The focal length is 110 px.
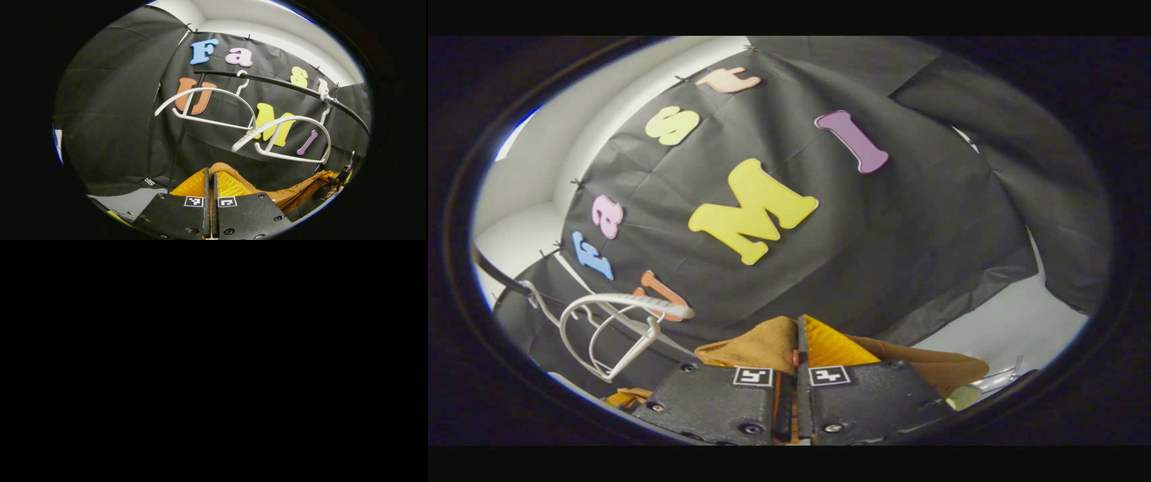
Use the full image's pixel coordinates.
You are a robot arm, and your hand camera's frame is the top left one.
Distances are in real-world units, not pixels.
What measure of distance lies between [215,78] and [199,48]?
396mm

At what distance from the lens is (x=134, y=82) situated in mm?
545

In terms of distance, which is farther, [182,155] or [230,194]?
[182,155]

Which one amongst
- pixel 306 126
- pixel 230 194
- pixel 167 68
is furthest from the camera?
pixel 167 68

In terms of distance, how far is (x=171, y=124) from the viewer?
2.537ft

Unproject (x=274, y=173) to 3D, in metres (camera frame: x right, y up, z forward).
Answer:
(0.476, -0.478, 0.680)

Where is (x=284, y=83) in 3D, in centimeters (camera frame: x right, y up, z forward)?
(16.6, 10.5, 20.0)

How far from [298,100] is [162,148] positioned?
3.970 feet

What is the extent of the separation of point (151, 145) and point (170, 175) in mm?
528

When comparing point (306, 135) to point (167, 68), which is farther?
point (167, 68)

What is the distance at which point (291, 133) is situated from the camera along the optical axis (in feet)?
2.084

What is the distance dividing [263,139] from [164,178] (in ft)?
3.424

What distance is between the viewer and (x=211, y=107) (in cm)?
74.4

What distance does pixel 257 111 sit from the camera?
2.299 ft

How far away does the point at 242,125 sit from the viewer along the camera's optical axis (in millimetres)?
716

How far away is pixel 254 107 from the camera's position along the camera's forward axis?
702 mm

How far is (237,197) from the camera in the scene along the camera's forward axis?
0.206ft
